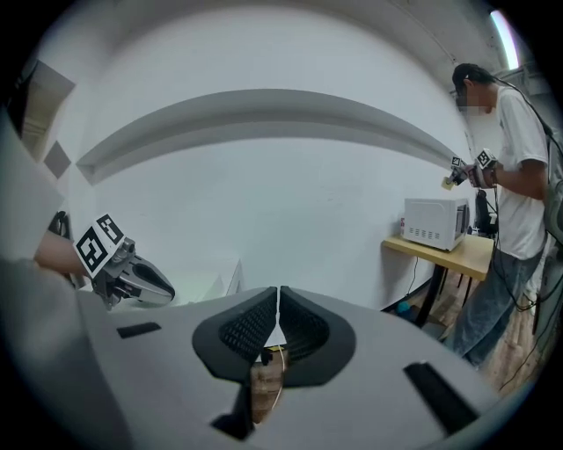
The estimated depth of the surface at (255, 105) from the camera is 488 millimeters.
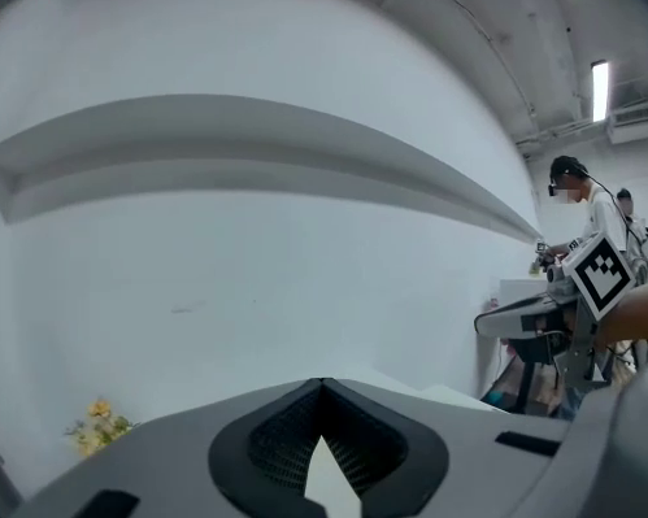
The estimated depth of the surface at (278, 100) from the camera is 365 millimeters.
